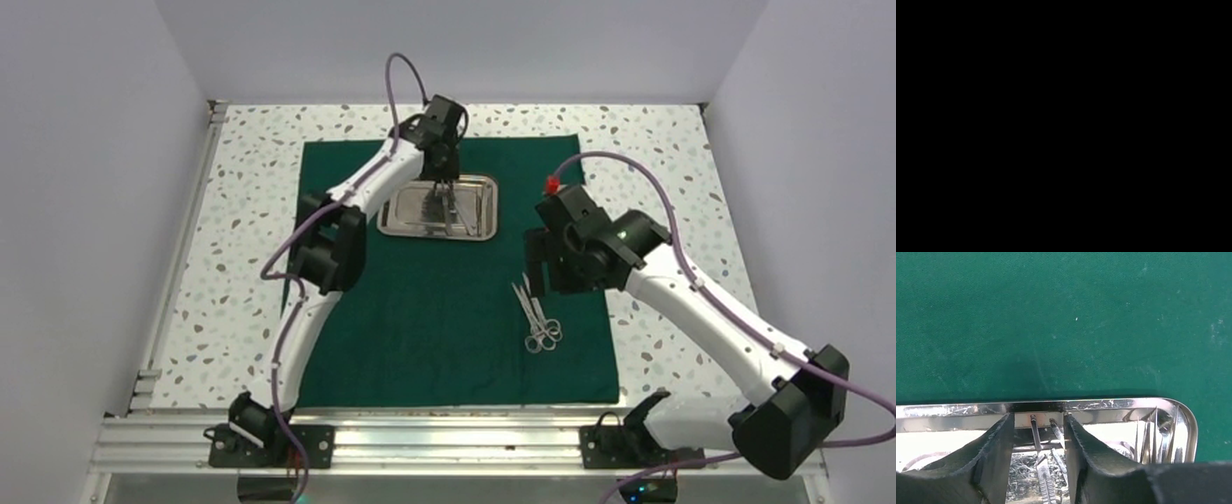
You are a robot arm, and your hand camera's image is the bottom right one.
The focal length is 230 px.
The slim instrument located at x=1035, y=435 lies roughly 0.020 meters from the fingertips.
